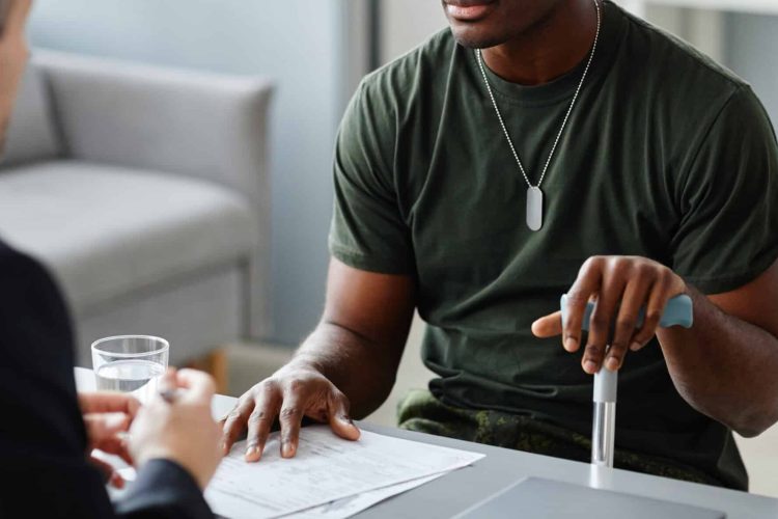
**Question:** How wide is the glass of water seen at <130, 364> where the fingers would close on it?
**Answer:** The glass of water seen at <130, 364>: about 8 centimetres.

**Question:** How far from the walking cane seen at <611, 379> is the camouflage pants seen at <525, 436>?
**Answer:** ~39 centimetres

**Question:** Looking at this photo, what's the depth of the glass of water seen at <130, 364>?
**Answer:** Around 236 centimetres.

